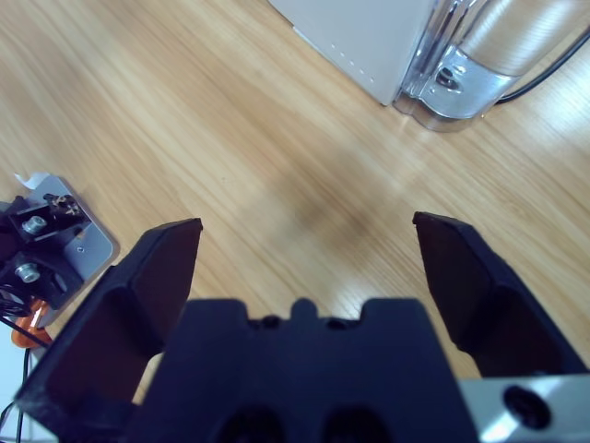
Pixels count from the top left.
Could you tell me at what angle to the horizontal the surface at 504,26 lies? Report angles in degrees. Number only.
86
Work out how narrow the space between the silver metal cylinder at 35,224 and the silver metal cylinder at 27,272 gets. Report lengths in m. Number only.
0.023
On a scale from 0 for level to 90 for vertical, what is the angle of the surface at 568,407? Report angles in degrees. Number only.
47
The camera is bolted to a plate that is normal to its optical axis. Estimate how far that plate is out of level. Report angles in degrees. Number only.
11
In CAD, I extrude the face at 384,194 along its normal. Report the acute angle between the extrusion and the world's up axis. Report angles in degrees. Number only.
0
